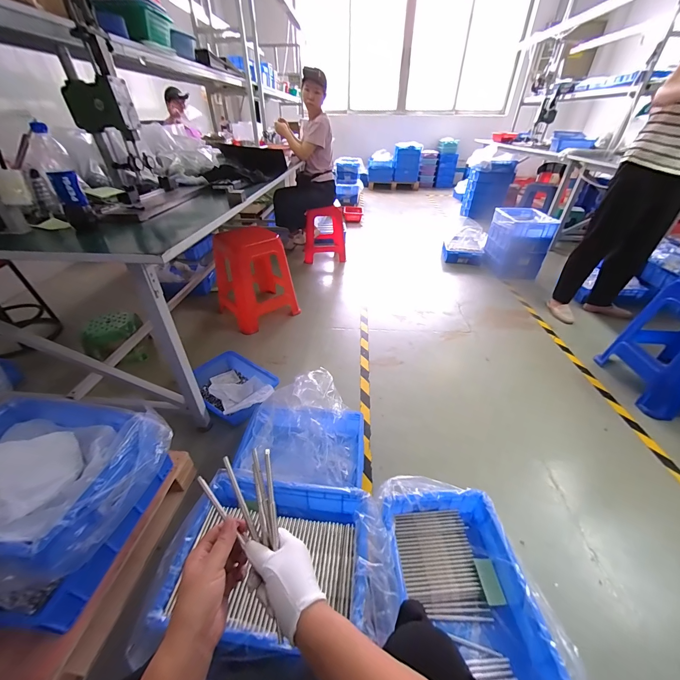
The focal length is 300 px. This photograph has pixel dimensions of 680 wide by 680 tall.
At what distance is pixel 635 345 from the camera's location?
130.3cm

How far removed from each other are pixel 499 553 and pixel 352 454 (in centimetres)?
46.7

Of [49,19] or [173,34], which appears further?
[173,34]

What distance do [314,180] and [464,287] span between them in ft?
4.46

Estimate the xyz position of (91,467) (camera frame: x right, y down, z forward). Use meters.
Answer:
(-0.558, 0.286, 0.668)

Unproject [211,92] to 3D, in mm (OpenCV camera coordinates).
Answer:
(-869, -1677, 2018)

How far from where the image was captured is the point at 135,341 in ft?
4.54

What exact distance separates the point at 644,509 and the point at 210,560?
131.7 centimetres

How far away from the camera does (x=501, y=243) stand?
87.93 inches

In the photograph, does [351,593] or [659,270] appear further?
[659,270]

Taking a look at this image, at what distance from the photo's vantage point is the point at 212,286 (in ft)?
6.60

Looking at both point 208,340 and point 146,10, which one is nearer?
point 146,10

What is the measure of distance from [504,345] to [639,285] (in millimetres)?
1217

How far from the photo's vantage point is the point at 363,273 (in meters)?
2.63

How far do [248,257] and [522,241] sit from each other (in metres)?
1.84

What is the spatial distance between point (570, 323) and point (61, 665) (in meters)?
2.40

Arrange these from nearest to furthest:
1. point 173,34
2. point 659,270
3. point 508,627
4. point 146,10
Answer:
point 508,627
point 146,10
point 173,34
point 659,270

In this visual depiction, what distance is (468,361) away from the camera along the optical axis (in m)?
1.50

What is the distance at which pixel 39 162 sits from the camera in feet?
2.35

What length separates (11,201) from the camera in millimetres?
691

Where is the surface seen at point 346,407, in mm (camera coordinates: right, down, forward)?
(22, 247, 1089)

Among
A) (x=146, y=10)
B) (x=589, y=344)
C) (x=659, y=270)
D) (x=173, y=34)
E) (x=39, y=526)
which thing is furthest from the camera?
(x=659, y=270)

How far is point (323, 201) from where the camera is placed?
7.090 ft
